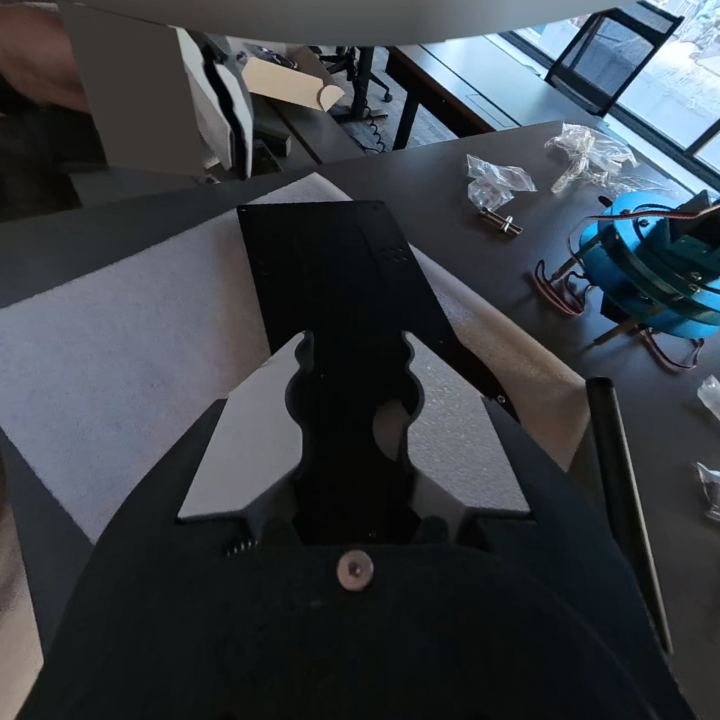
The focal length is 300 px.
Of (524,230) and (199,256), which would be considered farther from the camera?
(524,230)

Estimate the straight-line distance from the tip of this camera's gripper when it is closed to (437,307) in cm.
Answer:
10.3

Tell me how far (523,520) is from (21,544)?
0.672 ft

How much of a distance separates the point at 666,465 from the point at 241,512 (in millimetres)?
296

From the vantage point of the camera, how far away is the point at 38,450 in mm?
150

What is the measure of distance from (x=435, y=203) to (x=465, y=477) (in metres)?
0.31

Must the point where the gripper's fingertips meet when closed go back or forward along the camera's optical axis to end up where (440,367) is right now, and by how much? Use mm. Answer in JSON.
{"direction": "back", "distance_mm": 47}

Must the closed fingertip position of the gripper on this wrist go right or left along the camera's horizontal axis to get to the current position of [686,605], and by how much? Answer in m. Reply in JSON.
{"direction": "right", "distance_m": 0.193}

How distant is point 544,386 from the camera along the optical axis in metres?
0.23

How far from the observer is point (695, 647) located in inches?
6.60

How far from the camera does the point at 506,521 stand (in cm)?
6.1

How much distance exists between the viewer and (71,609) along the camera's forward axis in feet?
0.16

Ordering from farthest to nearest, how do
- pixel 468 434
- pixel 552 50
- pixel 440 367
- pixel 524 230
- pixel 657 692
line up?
pixel 552 50, pixel 524 230, pixel 440 367, pixel 468 434, pixel 657 692

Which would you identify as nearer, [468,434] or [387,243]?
[468,434]

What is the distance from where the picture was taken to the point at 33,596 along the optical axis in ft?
0.42

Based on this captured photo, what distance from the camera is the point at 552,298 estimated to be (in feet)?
0.90

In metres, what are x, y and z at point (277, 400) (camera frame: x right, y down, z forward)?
(-0.025, 0.012, 0.092)

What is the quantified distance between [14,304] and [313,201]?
217 mm

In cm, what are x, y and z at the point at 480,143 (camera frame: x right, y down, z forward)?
(15.4, -27.6, 38.5)

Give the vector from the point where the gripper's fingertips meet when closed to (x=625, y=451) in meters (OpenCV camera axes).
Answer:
(0.174, 0.072, 0.043)

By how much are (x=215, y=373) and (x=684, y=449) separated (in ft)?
1.12

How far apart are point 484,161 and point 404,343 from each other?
35.5cm

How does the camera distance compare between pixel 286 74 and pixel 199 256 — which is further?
pixel 286 74

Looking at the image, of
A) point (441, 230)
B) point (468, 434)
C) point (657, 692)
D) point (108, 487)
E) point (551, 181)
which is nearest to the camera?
point (657, 692)

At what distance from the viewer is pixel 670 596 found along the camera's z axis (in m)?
0.18

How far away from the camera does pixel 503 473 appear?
7.1 cm

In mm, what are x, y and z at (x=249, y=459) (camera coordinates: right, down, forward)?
(-27, 24, 74)
